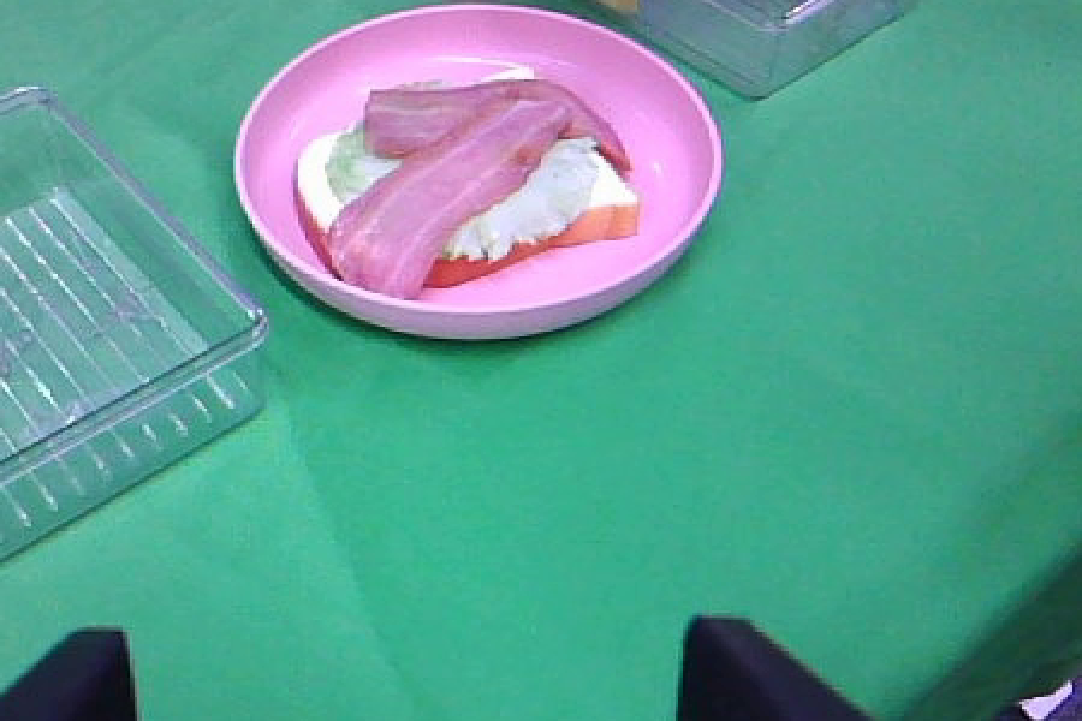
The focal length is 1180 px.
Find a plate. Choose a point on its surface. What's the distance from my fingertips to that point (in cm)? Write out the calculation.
Where the fingertips would meet: at (398, 705), depth ~ 12.1 cm
Plate: at (556, 289), depth ~ 49.2 cm
Forward = object depth - fingertip depth = 49.2 - 12.1 = 37.1 cm
Right of the fingertips ~ 6.6 cm
Down from the fingertips ~ -7.5 cm
Distance = sqrt(forward**2 + right**2 + down**2) = sqrt(37.1**2 + 6.6**2 + (-7.5)**2) = 38.4 cm
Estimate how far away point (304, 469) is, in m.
0.444
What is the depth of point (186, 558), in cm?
42.0
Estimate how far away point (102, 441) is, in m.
0.415
